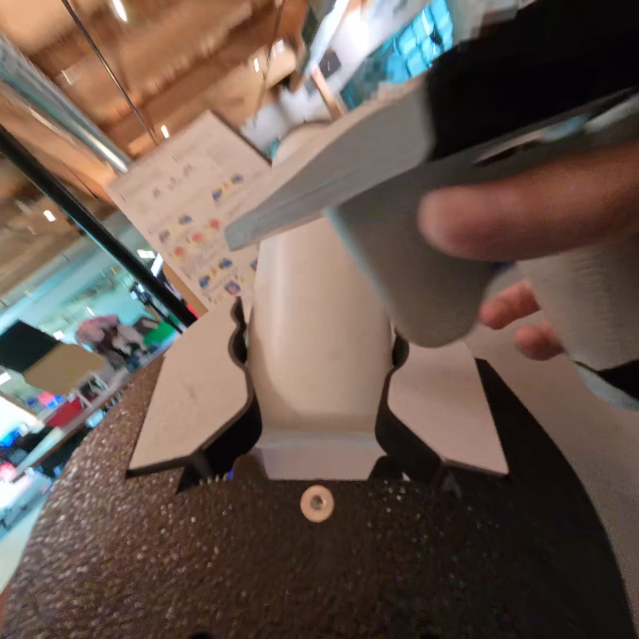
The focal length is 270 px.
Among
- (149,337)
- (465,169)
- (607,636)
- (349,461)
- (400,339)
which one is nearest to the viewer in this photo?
(607,636)

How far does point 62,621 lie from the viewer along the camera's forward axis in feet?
0.124

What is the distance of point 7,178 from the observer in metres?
3.730

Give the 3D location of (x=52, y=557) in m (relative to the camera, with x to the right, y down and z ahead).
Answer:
(-0.045, 0.040, 0.045)

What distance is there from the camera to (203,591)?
3.9cm

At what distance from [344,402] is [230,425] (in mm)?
39

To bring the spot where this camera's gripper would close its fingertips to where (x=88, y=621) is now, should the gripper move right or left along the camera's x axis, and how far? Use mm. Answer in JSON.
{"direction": "left", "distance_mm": 31}

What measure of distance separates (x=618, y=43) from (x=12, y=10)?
3938mm

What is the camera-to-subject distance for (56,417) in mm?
1891

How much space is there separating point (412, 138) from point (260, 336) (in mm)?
78

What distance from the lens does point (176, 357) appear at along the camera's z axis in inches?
3.42

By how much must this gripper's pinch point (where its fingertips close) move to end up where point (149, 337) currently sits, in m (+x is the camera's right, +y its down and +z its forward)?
(-1.230, 0.144, 1.795)

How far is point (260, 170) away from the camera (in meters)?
0.551

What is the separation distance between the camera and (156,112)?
14.505 feet

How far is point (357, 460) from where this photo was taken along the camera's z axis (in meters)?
0.262

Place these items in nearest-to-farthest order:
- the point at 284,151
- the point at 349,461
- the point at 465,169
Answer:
the point at 465,169, the point at 284,151, the point at 349,461

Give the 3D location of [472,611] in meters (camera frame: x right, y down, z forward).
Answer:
(0.022, 0.041, 0.038)

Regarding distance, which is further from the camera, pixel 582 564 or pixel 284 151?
pixel 284 151

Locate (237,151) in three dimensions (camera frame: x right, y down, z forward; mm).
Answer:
(-173, -353, 565)

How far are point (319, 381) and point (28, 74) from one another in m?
3.328

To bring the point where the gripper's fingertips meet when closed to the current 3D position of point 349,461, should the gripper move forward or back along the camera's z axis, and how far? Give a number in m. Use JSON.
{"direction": "forward", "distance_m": 0.123}

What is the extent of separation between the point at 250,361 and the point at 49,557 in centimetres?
6.6

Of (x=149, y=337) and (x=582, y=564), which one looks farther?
(x=149, y=337)

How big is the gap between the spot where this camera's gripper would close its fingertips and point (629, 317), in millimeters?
110

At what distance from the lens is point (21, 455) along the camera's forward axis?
3.129 metres

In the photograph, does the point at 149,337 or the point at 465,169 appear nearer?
the point at 465,169

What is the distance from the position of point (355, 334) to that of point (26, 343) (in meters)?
2.098
